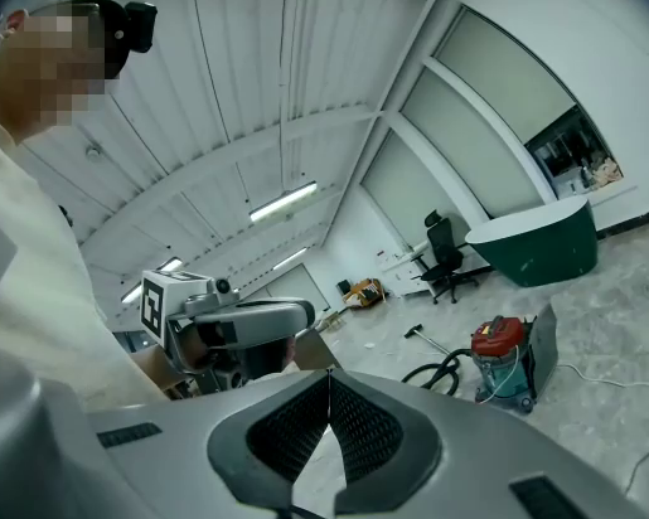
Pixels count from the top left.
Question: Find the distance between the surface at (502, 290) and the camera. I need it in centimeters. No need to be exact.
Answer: 156 centimeters

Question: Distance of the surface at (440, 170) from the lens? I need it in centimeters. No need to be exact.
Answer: 219 centimeters

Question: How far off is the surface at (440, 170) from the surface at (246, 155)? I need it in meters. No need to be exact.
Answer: 2.35 meters

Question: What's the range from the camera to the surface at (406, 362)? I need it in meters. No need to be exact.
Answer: 1.64 meters

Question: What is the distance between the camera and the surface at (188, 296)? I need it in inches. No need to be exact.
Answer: 7 inches

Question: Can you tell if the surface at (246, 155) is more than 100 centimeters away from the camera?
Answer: yes

